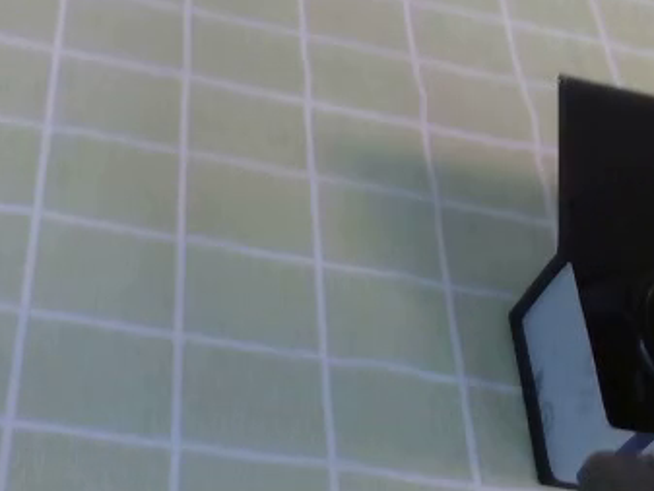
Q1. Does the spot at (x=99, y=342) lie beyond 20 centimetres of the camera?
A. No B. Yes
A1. B

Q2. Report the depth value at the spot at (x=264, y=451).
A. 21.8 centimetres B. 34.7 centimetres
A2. B

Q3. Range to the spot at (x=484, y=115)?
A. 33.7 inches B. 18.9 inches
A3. B

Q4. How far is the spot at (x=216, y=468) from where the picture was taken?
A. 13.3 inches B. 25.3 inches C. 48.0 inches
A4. A

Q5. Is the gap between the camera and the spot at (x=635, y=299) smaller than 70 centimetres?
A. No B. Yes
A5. B

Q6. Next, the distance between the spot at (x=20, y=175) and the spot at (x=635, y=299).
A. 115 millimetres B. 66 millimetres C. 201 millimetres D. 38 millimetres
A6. C

